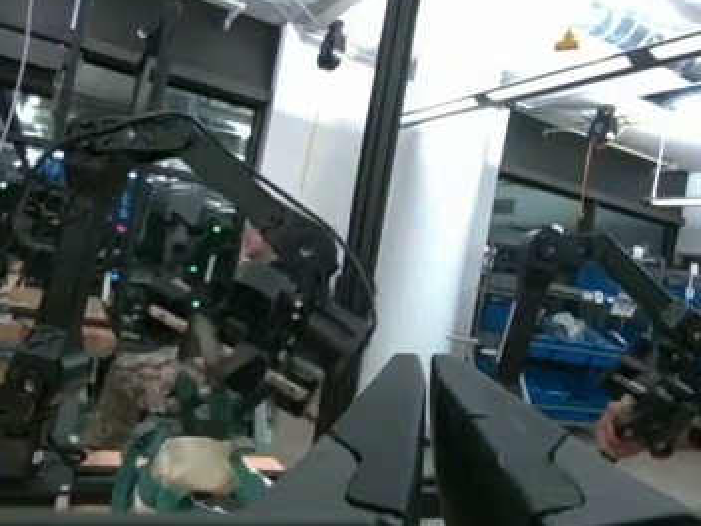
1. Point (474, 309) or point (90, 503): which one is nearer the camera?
Point (90, 503)
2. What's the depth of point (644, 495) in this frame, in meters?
About 0.06 meters
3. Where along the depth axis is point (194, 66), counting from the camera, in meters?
About 3.88 meters
